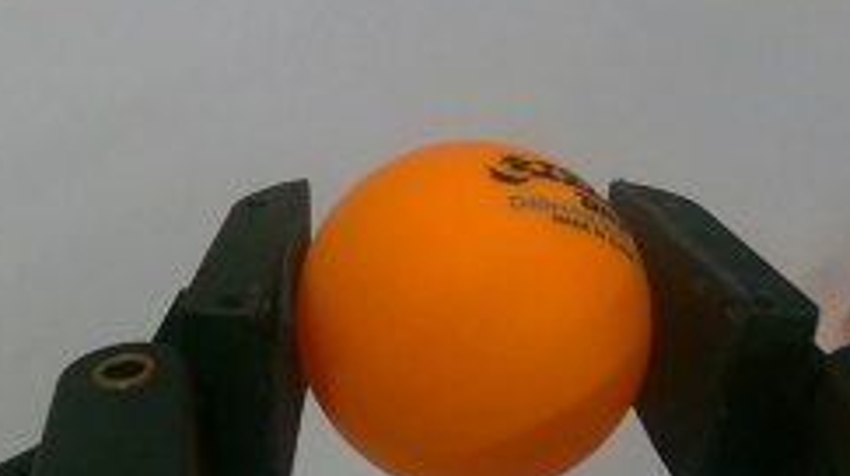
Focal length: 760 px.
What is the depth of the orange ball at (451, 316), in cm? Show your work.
True size ≈ 4.0 cm
Edges: (299, 316), (648, 316)
Size in the image = 648 - 299 = 349 px
Depth = focal length · true size / size in the image = 760 · 4.0 / 349 = 8.7 cm
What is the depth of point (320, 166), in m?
0.279
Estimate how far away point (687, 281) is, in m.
0.084
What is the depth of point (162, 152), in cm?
27.3
